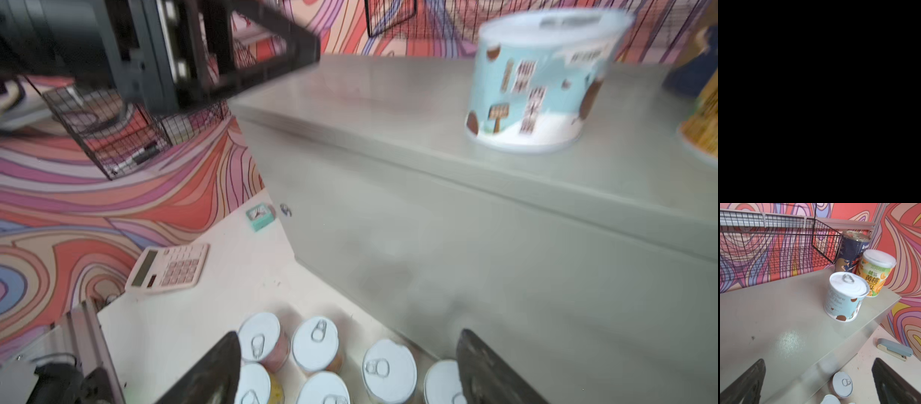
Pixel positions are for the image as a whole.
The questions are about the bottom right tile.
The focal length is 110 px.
To pick up the stapler at (895, 350), how wide is it across?
[1] 0.067 meters [2] 0.022 meters [3] 0.039 meters
Answer:
[1]
Checking: how far is the stapler at (895, 350) from my camera right now?
[1] 0.213 meters [2] 0.344 meters [3] 0.554 meters
Answer:
[3]
